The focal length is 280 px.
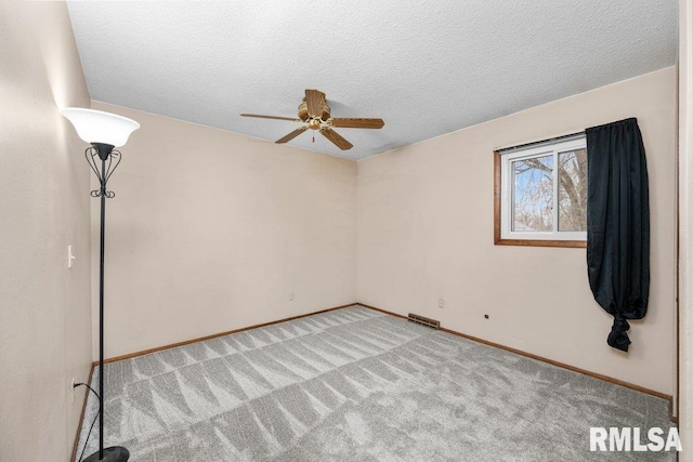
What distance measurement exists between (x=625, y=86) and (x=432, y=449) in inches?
121

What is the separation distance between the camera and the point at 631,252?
2223 mm

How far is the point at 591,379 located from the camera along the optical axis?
237 cm

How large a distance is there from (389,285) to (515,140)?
248 cm

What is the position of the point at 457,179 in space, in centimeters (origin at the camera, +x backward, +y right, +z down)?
(-340, 134, -63)

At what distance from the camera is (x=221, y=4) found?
154 cm

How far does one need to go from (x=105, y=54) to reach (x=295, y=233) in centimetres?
261

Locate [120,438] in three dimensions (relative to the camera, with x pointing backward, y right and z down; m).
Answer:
(-1.71, -1.37, 1.26)

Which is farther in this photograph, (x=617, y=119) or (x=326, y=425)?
(x=617, y=119)

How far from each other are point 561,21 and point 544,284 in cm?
213

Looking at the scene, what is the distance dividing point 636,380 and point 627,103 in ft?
7.25

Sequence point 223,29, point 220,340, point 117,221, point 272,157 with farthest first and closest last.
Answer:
1. point 272,157
2. point 220,340
3. point 117,221
4. point 223,29

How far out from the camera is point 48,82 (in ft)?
4.00

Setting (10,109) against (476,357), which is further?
(476,357)

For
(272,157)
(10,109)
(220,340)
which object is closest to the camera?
(10,109)

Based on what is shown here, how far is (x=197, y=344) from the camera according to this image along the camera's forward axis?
10.2 feet

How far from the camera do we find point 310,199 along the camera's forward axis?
4.21m

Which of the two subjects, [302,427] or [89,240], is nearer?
[302,427]

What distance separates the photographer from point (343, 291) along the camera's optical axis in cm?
463

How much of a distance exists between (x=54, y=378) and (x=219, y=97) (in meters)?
2.30

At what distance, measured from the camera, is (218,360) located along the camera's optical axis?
270cm

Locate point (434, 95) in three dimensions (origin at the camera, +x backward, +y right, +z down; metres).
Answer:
(-2.55, 0.80, -1.23)

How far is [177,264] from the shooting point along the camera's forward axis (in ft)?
10.1
